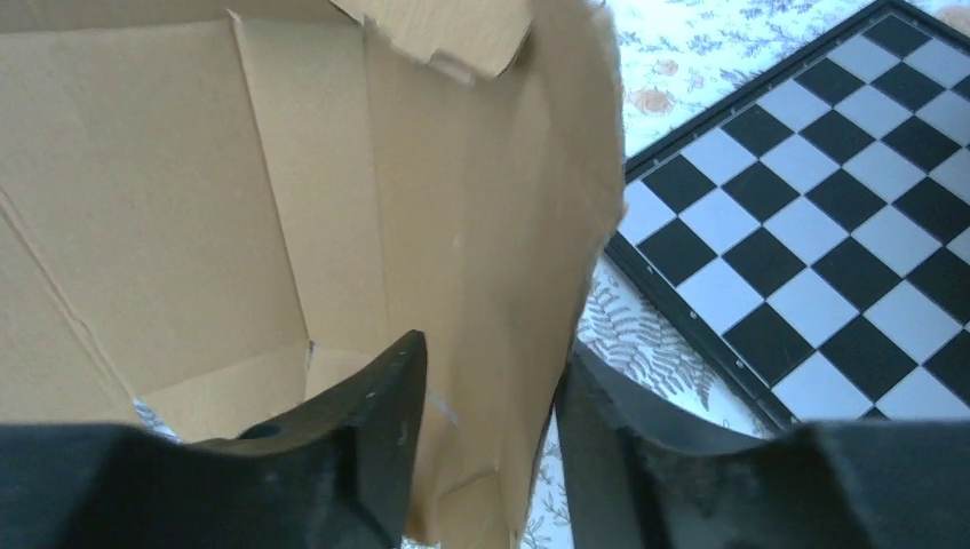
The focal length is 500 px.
To drag the chessboard at pixel [789, 243] toward the middle of the image, which side of it do you hold, left or right? Answer: left
Suppose the right side of the image were blacked out. Would the part of the chessboard at pixel [789, 243] be hidden? Answer: yes
For someone being photographed and looking back at this camera, is the box at pixel [207, 120] on their right or left? Answer: right
